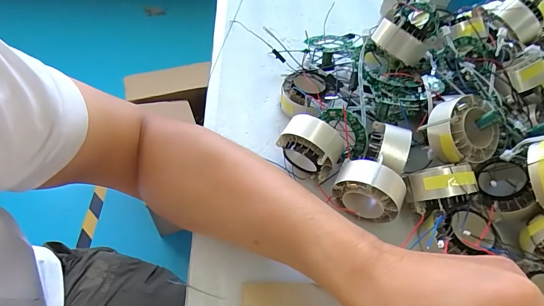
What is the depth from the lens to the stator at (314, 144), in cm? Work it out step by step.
Opposite edges: (284, 127), (337, 163)
Actual size across the line of sight ≈ 6.8 cm
Size in the image = √((337 − 284)² + (163 − 127)²) = 64 px
Focal length ≈ 320 px
Distance = focal length × actual size ÷ size in the image = 320 × 6.8 ÷ 64 = 34.0 cm
